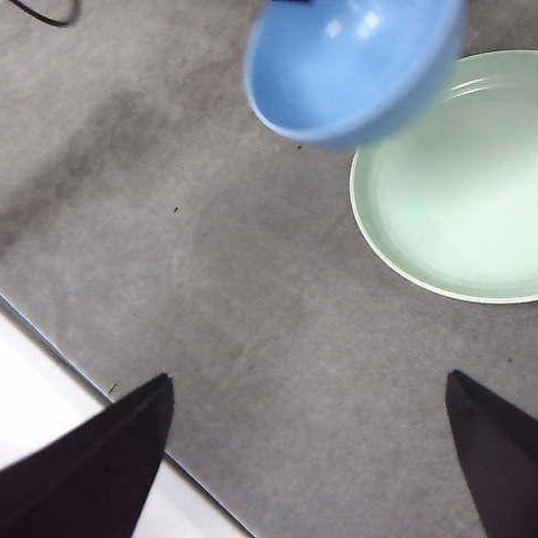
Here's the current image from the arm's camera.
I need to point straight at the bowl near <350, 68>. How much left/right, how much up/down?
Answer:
Just 0.030 m right and 0.074 m up.
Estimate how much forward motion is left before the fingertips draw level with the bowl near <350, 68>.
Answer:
Around 0.303 m forward.
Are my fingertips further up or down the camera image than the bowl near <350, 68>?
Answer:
In the camera image, the fingertips appear further down.
